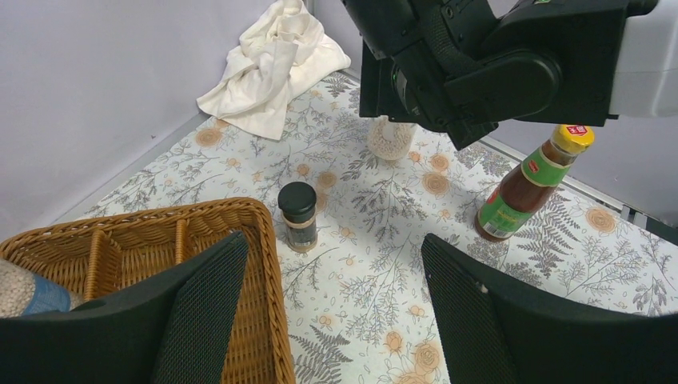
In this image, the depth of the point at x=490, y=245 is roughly 0.460 m.
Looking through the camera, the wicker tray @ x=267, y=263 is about 0.367 m away.
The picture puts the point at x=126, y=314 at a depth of 0.065 m.
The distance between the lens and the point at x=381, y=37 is 0.217 m.
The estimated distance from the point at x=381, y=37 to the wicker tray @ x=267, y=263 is 0.252 m.
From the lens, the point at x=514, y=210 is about 0.393 m away.
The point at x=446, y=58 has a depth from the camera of 0.199 m.
